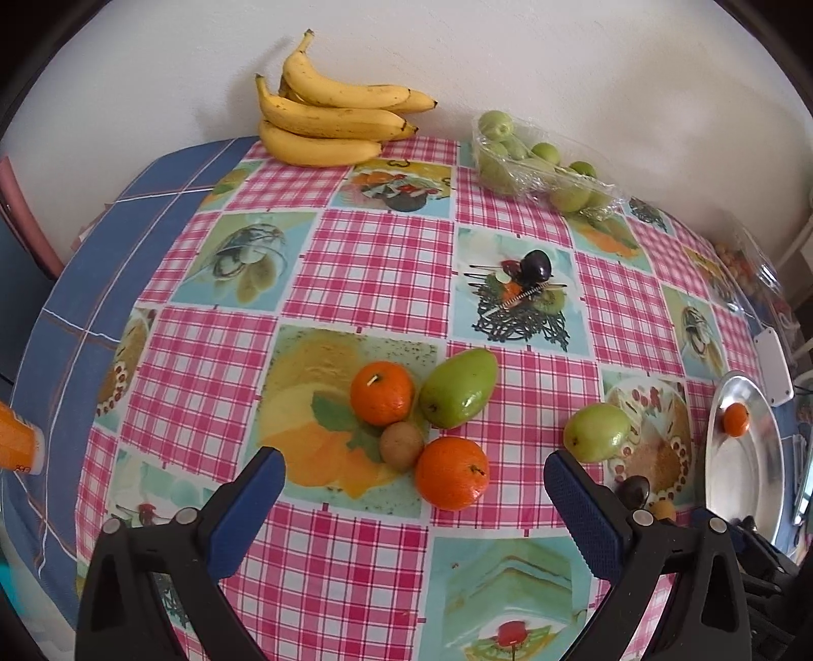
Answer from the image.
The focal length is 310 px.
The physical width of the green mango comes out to 4 centimetres.
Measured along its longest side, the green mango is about 6 centimetres.
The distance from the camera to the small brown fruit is 16 centimetres.
